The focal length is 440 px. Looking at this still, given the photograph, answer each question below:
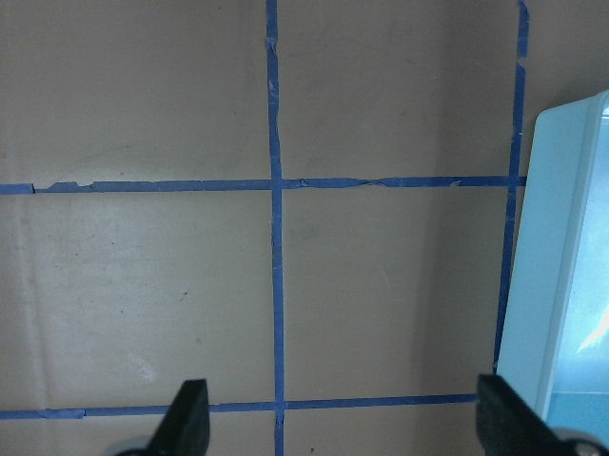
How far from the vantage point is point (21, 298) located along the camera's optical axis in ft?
1.44

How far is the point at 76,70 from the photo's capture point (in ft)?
1.32

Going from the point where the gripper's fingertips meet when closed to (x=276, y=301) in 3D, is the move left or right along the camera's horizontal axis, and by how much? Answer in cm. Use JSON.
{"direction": "left", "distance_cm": 4.6}

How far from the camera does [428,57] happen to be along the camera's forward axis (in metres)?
0.42

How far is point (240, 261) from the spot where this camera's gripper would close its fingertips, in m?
0.30

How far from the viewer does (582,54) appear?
1.396ft

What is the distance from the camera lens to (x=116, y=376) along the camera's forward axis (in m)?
0.46

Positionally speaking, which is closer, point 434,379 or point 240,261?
point 240,261

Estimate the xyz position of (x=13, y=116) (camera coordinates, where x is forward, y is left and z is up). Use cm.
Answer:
(40.6, 27.5, 10.1)

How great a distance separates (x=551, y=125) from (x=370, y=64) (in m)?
0.18

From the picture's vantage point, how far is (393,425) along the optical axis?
1.610ft

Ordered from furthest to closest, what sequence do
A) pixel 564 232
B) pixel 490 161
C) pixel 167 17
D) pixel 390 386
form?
pixel 390 386
pixel 490 161
pixel 167 17
pixel 564 232

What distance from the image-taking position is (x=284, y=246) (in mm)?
445

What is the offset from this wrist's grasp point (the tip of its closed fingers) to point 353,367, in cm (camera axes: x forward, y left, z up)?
(31.5, -3.6, -9.3)

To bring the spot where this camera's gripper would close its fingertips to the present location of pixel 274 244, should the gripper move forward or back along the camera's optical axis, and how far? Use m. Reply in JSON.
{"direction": "forward", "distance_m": 0.284}

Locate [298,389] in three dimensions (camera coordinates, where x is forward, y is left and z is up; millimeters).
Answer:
(475, 13, -177)

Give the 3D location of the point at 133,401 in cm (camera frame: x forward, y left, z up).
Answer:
(46.8, 18.8, -18.8)

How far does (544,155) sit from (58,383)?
539 mm

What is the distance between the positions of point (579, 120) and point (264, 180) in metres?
0.28

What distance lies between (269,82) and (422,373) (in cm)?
34.4

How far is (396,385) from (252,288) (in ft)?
0.63

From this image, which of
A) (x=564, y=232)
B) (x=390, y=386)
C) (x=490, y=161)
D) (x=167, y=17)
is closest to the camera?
(x=564, y=232)

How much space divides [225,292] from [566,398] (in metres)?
0.40

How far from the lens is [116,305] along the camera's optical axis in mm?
447

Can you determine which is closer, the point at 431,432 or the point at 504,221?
the point at 504,221

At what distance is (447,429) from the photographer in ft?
1.63

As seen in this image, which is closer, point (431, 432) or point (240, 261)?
point (240, 261)
